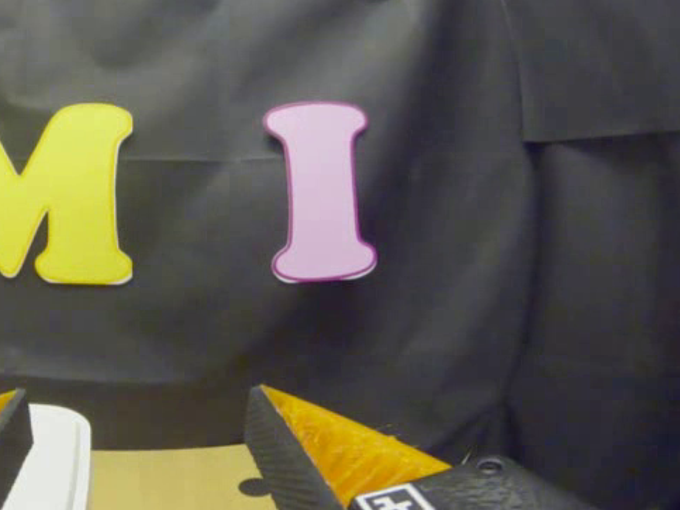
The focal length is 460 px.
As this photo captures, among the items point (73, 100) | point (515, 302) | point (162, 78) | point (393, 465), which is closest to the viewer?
point (393, 465)

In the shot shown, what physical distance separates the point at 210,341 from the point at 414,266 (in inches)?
14.12

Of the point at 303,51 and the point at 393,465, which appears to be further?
the point at 303,51

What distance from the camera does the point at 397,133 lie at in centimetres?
70.8

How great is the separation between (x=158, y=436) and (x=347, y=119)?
652mm

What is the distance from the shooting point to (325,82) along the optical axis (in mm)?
670

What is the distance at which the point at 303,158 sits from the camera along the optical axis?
25.83 inches

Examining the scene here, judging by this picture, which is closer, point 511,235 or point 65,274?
point 65,274

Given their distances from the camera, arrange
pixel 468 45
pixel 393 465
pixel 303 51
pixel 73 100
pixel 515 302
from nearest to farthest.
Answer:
pixel 393 465
pixel 73 100
pixel 303 51
pixel 468 45
pixel 515 302

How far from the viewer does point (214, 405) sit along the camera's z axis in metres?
0.69

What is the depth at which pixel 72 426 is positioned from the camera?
31.4 centimetres

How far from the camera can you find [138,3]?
56.3cm

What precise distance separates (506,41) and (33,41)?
871mm

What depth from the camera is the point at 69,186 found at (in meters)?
0.55

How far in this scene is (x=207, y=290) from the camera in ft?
2.10

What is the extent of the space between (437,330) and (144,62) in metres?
0.71

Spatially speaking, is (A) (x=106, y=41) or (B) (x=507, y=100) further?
(B) (x=507, y=100)

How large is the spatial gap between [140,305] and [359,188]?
15.08 inches

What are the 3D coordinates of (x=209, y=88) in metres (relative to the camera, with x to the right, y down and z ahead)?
(-0.185, -0.287, 0.622)

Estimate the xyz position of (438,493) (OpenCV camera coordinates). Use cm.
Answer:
(2.8, 5.7, 8.3)

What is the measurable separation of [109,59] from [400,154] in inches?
19.37

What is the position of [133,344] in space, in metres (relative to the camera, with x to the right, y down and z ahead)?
(-0.294, 0.157, 0.606)

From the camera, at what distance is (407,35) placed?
0.69 m
